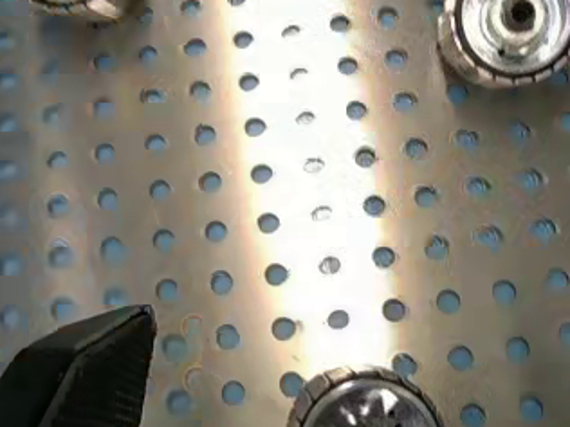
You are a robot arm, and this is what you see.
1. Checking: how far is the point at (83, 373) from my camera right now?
Roughly 8.0 centimeters.
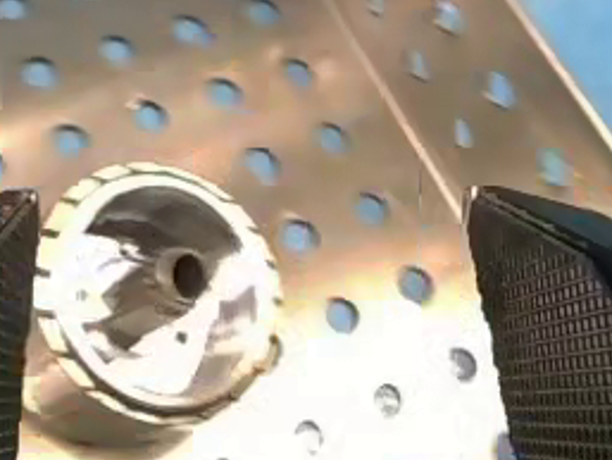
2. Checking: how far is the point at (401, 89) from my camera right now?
Roughly 19.6 centimeters.
